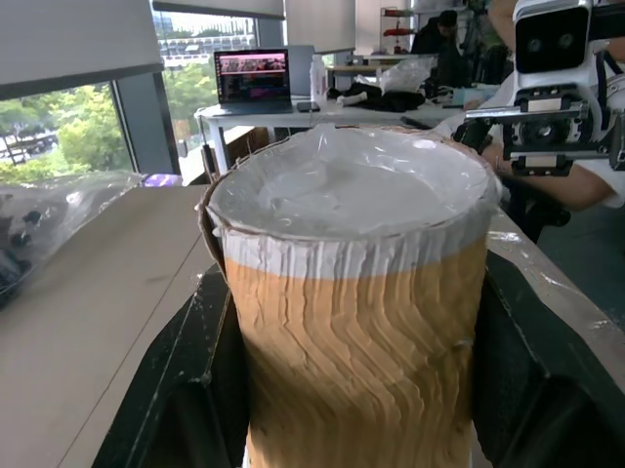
Q: distance between the spot at pixel (x=95, y=365) and the spot at pixel (x=582, y=82)? (Unit: centimetres)
38.6 centimeters
Give the depth of the spot at pixel (x=264, y=339) relative to the camera. (Unit: centimetres)
6.4 centimeters
What distance separates the spot at pixel (x=137, y=339) from the camera? (Unit: centimetres)
31.0 centimeters
What depth would a depth sensor at the camera report for the spot at pixel (x=582, y=82)? (Unit: centimetres)
22.9 centimeters
The spot at pixel (x=366, y=365) further away than the spot at pixel (x=20, y=444)? (Y/N)
N
Would the spot at pixel (x=95, y=365) be farther from the viewpoint than the spot at pixel (x=260, y=353)? (Y/N)
Y
